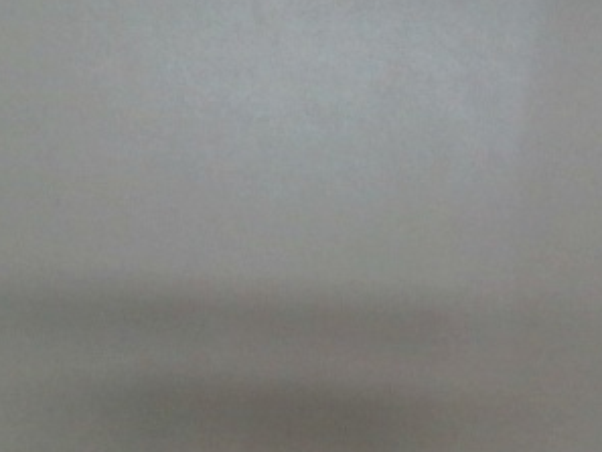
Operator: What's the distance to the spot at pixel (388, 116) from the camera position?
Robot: Around 0.546 metres.
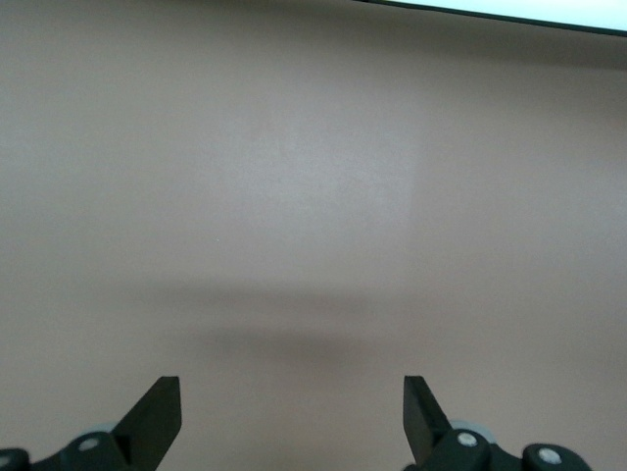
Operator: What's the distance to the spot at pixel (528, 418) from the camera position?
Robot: Around 0.584 metres.
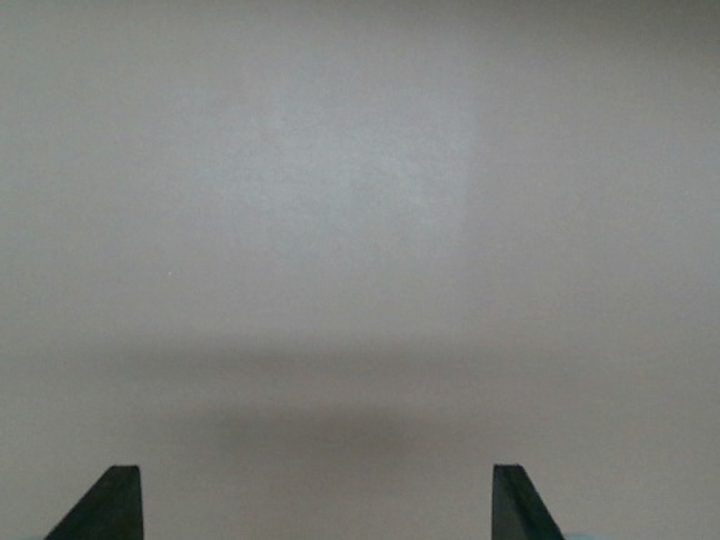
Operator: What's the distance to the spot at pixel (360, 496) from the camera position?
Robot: Around 0.571 metres.
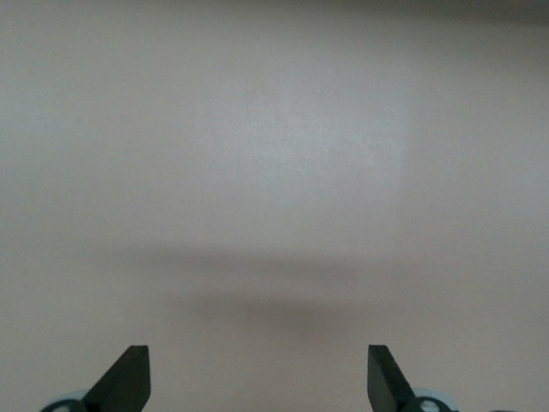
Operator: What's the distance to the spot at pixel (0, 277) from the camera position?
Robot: Around 0.564 metres.
